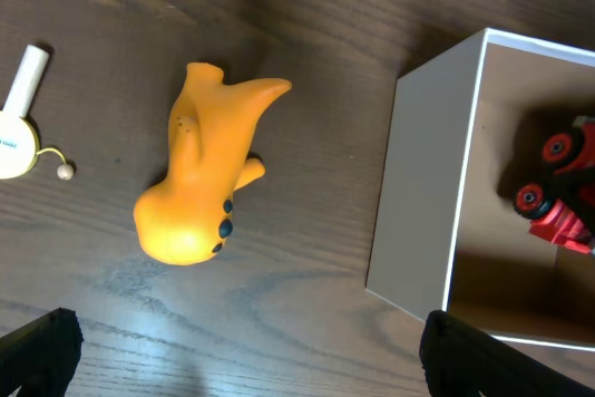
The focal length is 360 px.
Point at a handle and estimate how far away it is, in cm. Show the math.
Location: (31, 68)
Edge pixels: (14, 113), (39, 48)
Apparent size = sqrt((39 - 14)**2 + (113 - 48)**2) = 70 px
True size ~ 5.2 cm
Distance = focal length * true size / apparent size = 360 * 5.2 / 70 = 26.7 cm
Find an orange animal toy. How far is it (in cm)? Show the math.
Location: (184, 206)
Edge pixels: (171, 263), (239, 84)
Apparent size = sqrt((239 - 171)**2 + (263 - 84)**2) = 191 px
True size ~ 13.0 cm
Distance = focal length * true size / apparent size = 360 * 13.0 / 191 = 24.5 cm
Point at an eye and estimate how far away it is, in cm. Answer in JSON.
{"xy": [226, 226], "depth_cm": 24.2}
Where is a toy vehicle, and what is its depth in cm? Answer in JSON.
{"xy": [558, 202], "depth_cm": 27.0}
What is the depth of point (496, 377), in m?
0.07
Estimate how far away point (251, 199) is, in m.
0.30
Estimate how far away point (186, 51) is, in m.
0.29
